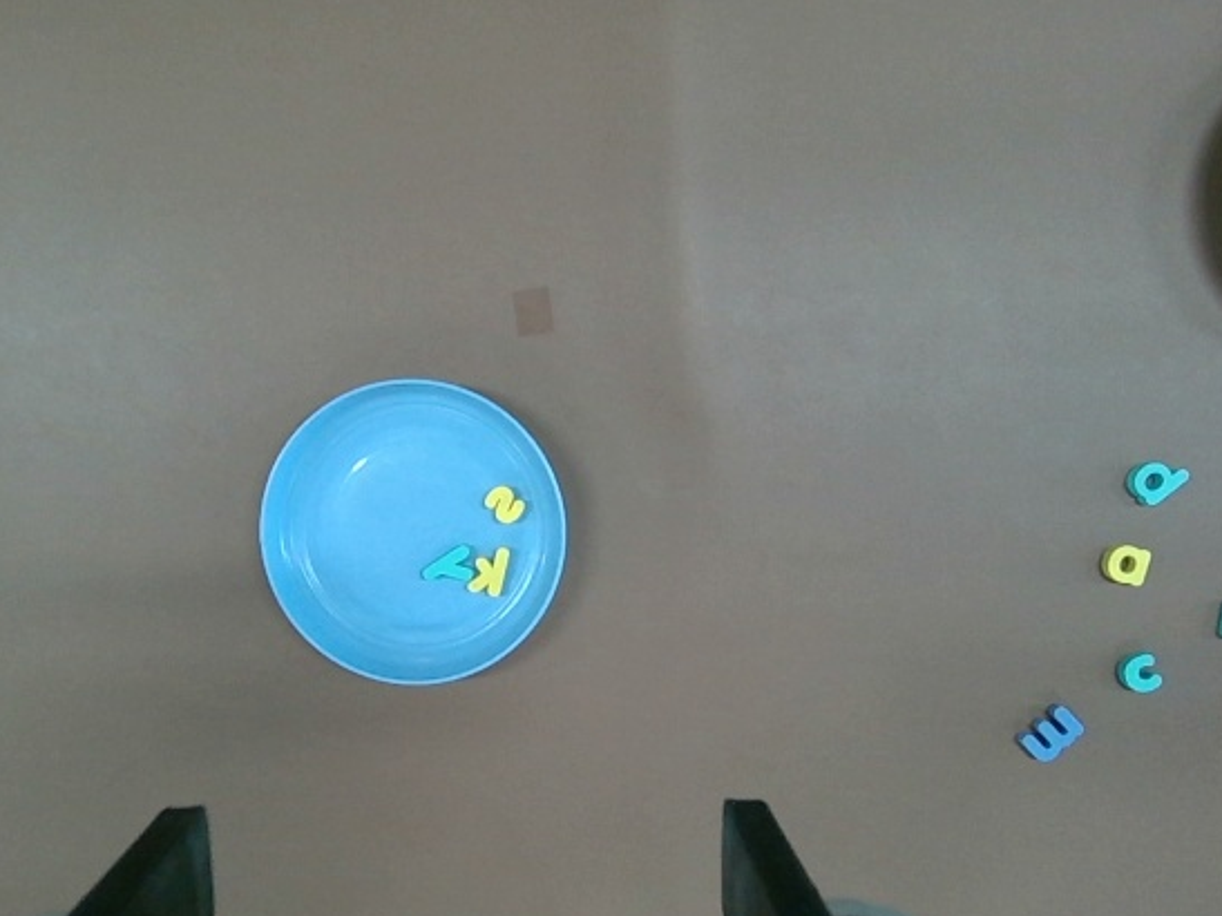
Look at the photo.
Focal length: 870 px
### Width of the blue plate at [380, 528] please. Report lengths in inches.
7.8 inches

